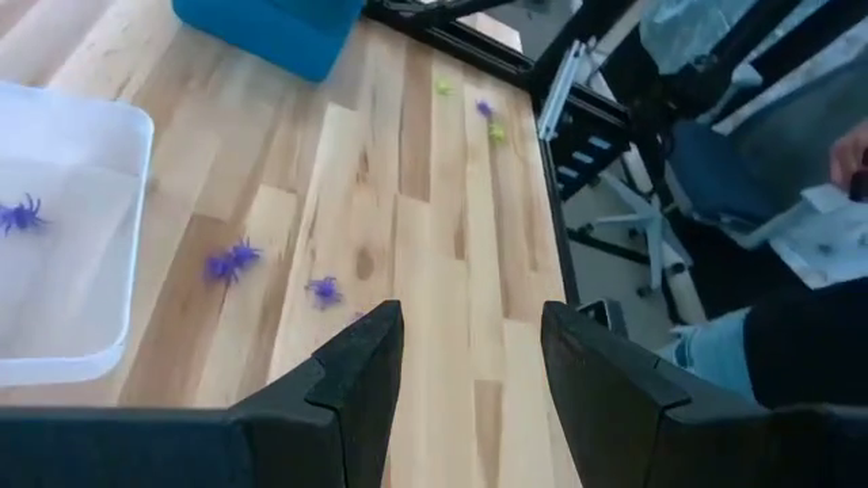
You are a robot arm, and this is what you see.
Laterally, the purple spider at (29, 217) lies away from the gripper tips by 296 millimetres to the left.
The fingertips would come level with the purple spider at (29, 217) after a forward move of 195 millimetres.
